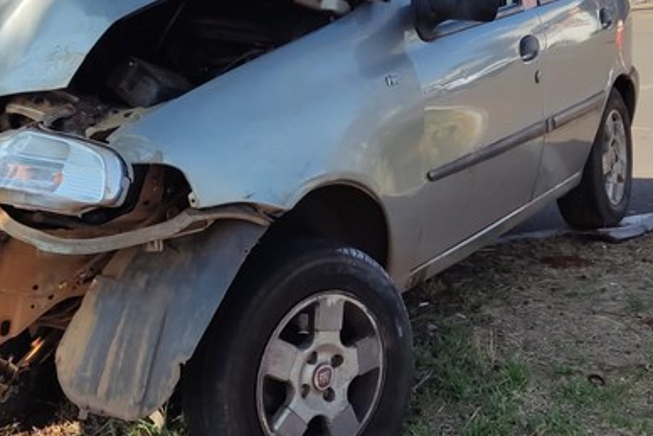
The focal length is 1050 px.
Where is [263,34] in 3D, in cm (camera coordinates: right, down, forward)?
(-20, -58, 331)

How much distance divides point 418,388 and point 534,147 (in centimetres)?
125

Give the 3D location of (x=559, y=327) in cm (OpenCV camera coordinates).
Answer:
(94, 44, 430)

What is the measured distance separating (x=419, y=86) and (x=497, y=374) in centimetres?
107

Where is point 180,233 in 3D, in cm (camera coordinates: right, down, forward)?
(-37, 4, 270)

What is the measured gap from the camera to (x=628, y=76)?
18.2 feet

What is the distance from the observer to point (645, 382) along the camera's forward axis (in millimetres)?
3833

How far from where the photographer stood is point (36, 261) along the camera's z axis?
2.73 m

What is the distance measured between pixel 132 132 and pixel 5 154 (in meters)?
0.32

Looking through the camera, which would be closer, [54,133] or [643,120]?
[54,133]

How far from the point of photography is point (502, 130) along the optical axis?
13.3ft

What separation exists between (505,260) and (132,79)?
106 inches

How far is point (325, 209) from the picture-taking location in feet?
11.0

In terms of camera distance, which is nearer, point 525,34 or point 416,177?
point 416,177

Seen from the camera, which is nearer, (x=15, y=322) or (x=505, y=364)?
(x=15, y=322)

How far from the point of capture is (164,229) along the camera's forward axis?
105 inches

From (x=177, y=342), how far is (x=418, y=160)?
3.76ft

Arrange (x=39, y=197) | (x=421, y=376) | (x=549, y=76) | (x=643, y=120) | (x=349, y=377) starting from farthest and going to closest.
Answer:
(x=643, y=120)
(x=549, y=76)
(x=421, y=376)
(x=349, y=377)
(x=39, y=197)

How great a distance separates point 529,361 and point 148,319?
173cm

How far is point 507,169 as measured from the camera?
4161 mm

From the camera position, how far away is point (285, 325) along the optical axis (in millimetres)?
2990

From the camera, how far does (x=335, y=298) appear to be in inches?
120

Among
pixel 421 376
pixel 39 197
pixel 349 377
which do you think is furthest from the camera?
pixel 421 376
